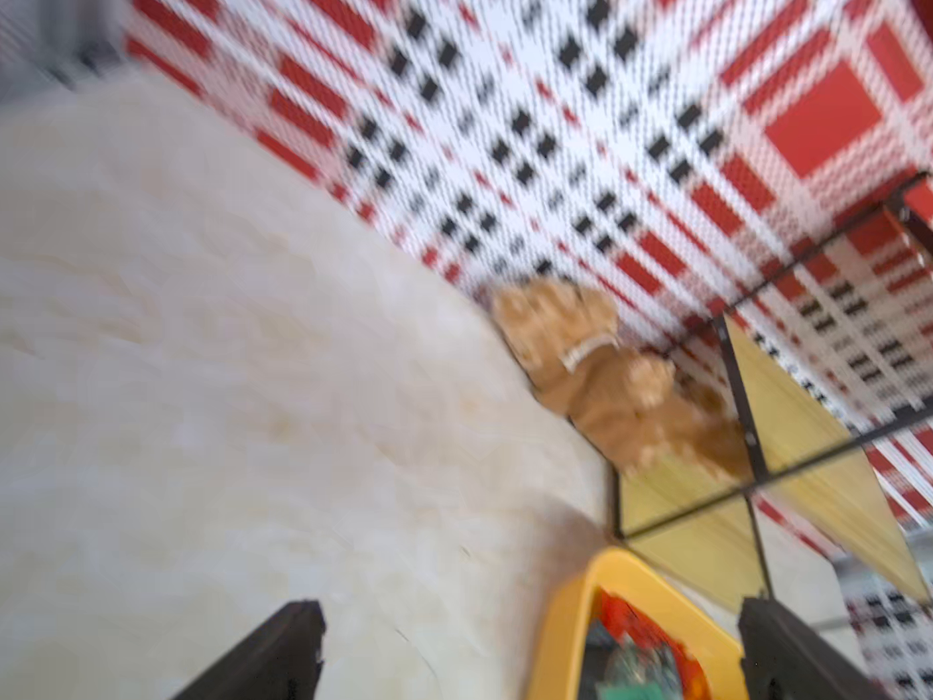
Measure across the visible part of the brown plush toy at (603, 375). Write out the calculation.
True size ≈ 24.9 cm
Opposite edges: (506, 287), (692, 456)
Apparent size = √((692 - 506)² + (456 - 287)²) = 251 px
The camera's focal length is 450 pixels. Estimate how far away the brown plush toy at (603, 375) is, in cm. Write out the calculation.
Depth = focal length × true size / apparent size = 450 × 24.9 / 251 = 44.6 cm
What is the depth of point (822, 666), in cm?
7.1
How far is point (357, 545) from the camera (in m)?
0.30
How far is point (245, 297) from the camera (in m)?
0.34
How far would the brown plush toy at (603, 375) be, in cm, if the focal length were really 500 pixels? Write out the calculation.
Depth = focal length × true size / apparent size = 500 × 24.9 / 251 = 49.6 cm
